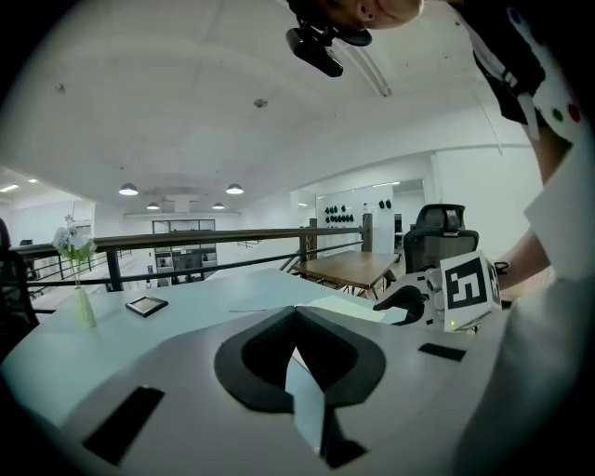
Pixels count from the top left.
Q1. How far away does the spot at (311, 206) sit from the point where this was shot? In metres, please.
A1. Close to 5.019 m.

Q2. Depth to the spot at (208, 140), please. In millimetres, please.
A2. Depth: 2667 mm.

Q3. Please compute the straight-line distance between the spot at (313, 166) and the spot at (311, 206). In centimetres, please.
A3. Estimated: 212.1 cm.

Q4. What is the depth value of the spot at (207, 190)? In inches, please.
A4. Maybe 194.6 in.

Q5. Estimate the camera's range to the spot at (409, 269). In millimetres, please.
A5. Somewhere near 726 mm.

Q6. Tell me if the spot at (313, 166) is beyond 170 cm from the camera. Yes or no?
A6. Yes.

